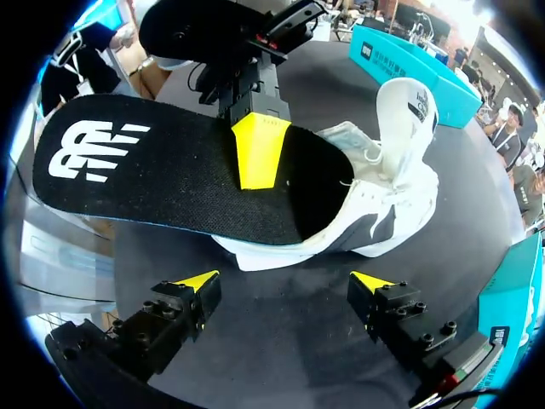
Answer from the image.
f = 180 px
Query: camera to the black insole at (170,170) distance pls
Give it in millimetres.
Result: about 64 millimetres
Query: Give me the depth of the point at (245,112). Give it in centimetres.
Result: about 7.6 centimetres
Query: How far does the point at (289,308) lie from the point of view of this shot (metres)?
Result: about 0.182 metres
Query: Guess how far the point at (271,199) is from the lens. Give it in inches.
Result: about 3.9 inches
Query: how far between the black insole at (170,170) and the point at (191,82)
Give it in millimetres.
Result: about 526 millimetres
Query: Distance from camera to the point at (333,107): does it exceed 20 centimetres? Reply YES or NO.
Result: YES
